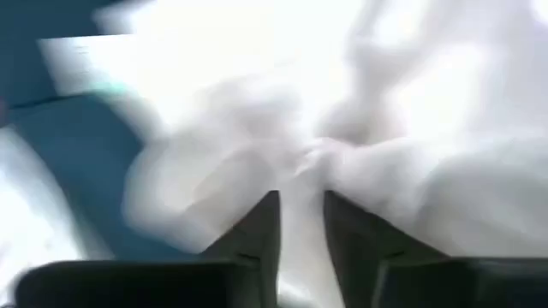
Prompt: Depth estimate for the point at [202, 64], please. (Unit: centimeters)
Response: 13.0 centimeters.

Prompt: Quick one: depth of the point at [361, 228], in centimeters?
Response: 7.2 centimeters.

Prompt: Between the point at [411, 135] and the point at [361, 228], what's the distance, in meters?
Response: 0.046 meters.

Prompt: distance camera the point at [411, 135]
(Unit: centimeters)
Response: 10.0 centimeters.

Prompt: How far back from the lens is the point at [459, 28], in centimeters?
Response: 9.4 centimeters.

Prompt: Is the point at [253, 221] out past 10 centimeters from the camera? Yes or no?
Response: No.

